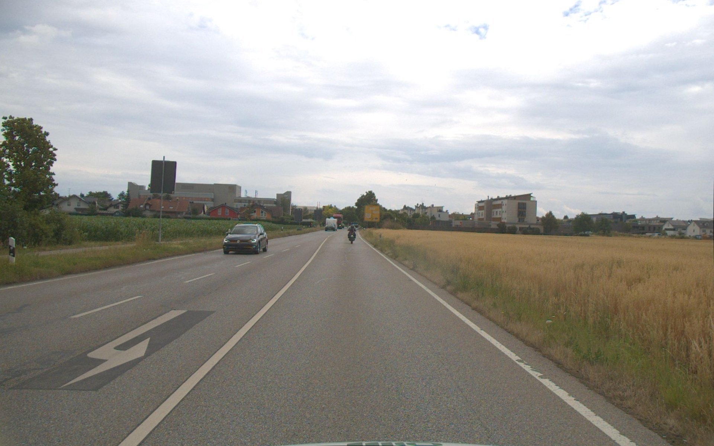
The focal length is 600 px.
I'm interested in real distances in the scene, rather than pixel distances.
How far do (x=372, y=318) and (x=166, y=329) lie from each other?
3385 mm

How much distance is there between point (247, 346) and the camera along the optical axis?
7646mm

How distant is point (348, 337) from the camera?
8.49 m

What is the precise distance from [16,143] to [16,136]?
1.14 meters

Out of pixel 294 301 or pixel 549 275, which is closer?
pixel 294 301

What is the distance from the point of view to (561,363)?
6.99 metres

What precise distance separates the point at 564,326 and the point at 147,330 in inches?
240

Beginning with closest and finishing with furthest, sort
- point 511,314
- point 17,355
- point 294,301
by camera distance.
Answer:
point 17,355 < point 511,314 < point 294,301

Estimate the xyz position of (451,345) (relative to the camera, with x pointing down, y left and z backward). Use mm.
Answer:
(1617, -1192, -8082)

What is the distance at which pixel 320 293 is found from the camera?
14.1m

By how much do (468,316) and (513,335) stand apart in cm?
192

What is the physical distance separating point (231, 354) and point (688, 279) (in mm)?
6892

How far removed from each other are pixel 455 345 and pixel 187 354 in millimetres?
3500

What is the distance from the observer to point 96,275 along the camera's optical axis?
1789cm

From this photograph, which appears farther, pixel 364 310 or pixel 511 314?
pixel 364 310

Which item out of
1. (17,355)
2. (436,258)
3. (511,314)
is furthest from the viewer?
(436,258)

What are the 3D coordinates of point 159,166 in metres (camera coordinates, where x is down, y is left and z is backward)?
(-2.54, 10.26, -30.28)

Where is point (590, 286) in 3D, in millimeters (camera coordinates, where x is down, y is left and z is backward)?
(1179, -4184, -11052)

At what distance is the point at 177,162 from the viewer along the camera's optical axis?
30564 mm

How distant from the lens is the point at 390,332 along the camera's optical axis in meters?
8.96

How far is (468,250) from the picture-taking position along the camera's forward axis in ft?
79.9

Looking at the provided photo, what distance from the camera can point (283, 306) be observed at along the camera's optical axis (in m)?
11.5
